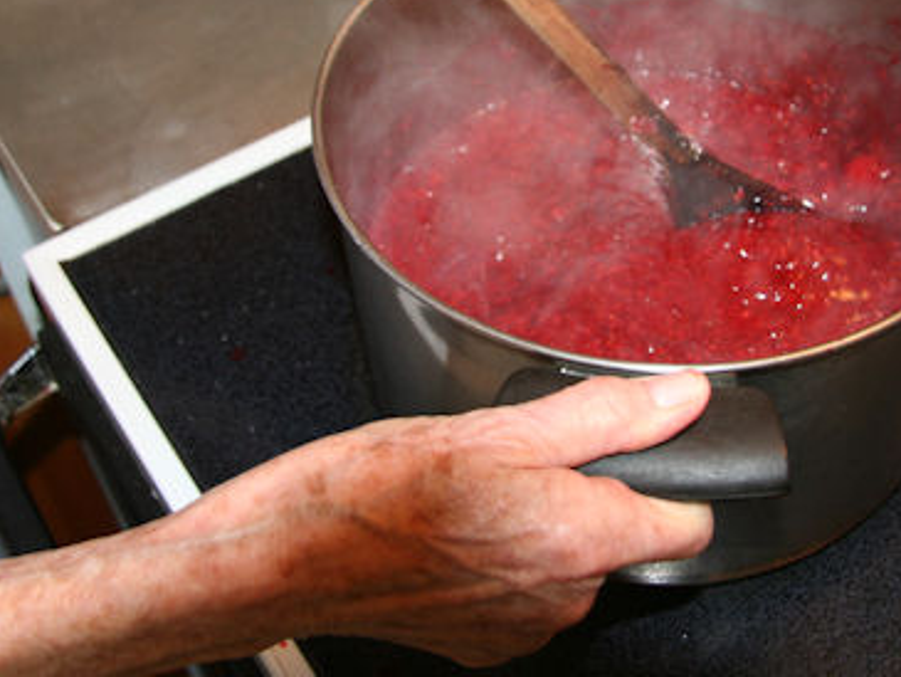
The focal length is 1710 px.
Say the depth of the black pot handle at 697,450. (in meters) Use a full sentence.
The estimated depth of the black pot handle at 697,450 from the camera is 0.556 meters.
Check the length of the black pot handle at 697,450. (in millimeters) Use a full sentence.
The object referred to as the black pot handle at 697,450 is roughly 97 millimeters long.
